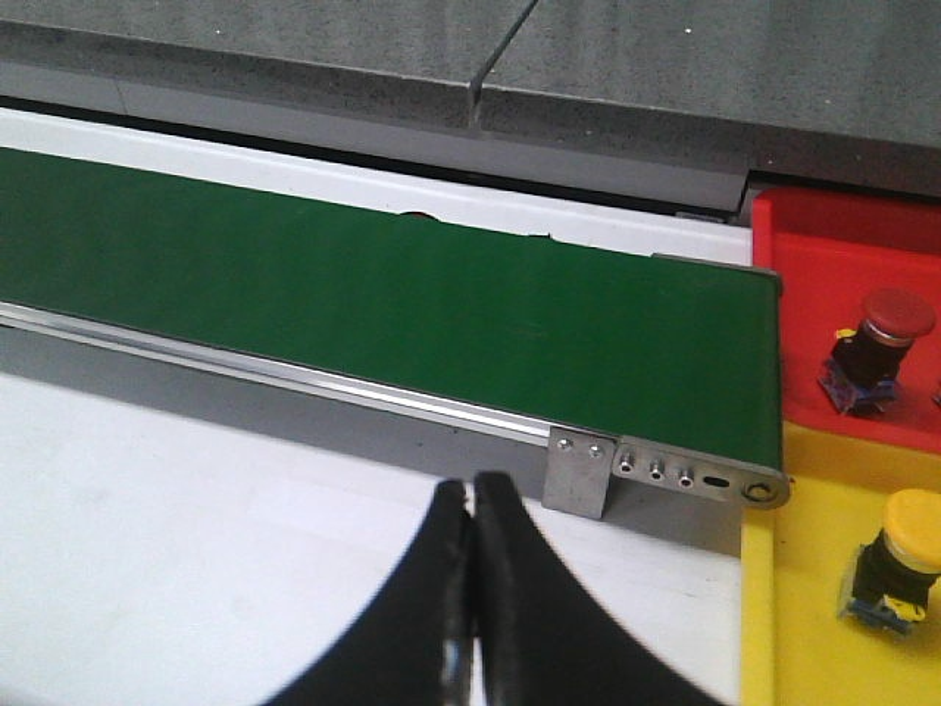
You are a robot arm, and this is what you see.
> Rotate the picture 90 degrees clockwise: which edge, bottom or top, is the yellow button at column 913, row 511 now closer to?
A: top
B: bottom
B
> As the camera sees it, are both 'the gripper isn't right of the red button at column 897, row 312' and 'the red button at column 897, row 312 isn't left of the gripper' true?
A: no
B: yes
B
